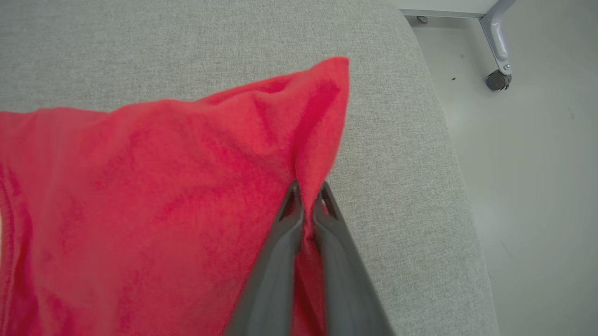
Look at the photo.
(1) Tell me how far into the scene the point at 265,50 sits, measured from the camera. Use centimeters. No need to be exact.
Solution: 15 cm
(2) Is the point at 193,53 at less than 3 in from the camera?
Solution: No
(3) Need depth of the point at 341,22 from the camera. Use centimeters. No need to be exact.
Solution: 17 cm
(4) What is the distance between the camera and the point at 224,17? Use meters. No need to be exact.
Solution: 0.16 m
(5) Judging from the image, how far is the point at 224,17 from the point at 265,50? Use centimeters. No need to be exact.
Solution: 4 cm
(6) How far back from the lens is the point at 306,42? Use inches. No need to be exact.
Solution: 6 in
